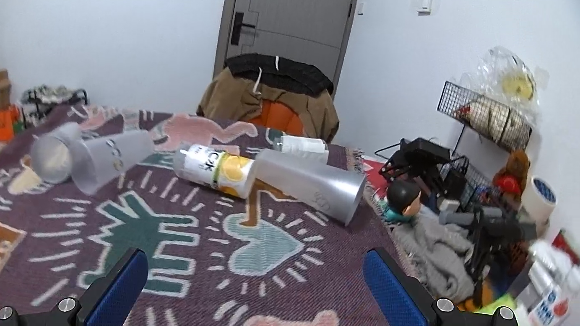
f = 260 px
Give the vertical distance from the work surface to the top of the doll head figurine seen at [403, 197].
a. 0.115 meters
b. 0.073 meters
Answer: b.
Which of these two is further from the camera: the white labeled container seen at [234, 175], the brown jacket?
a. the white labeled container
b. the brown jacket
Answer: b.
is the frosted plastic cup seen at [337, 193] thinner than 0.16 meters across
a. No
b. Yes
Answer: b.
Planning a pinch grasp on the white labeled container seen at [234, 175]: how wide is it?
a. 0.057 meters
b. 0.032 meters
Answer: a.
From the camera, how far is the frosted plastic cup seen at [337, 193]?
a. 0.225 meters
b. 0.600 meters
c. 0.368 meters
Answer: c.
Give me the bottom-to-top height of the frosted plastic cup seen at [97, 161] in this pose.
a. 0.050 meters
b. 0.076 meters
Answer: b.
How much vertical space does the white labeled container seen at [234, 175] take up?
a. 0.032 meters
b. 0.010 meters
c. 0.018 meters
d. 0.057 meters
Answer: d.
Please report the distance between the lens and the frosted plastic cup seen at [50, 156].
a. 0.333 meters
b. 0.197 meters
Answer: a.
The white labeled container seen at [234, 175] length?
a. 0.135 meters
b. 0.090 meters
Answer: a.
